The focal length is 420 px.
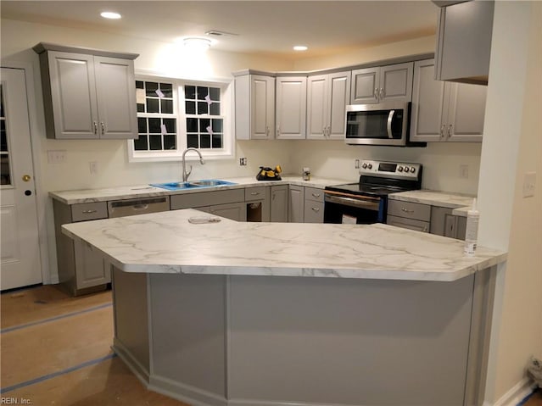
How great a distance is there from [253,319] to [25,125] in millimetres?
3013

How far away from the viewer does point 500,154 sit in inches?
76.4

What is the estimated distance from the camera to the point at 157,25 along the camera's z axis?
12.2 feet

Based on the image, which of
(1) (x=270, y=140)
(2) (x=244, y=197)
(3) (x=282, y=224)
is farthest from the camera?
(1) (x=270, y=140)

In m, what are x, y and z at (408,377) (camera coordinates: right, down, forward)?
(0.66, 0.84, 2.01)

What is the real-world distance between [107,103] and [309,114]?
7.39ft

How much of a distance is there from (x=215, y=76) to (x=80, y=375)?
3.49 m

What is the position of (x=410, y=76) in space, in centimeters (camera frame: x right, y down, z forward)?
(133, -120, 396)

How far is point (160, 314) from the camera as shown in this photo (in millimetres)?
2229

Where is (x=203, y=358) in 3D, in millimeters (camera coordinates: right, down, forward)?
(-344, 787, 2119)

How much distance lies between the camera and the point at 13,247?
383 cm

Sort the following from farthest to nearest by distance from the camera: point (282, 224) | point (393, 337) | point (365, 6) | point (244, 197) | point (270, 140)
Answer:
1. point (270, 140)
2. point (244, 197)
3. point (365, 6)
4. point (282, 224)
5. point (393, 337)

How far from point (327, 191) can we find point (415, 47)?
5.65 ft

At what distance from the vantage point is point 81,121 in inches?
148

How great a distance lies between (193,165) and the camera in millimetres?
4880

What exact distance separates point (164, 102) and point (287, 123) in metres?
1.46

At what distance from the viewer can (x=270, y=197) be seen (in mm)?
4879

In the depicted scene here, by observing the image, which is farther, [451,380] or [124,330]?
[124,330]

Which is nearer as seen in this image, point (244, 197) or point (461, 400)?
point (461, 400)

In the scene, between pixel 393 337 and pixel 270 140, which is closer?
pixel 393 337

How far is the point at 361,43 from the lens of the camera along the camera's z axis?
451 centimetres

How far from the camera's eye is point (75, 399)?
2286 millimetres

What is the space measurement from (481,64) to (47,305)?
3.64 metres
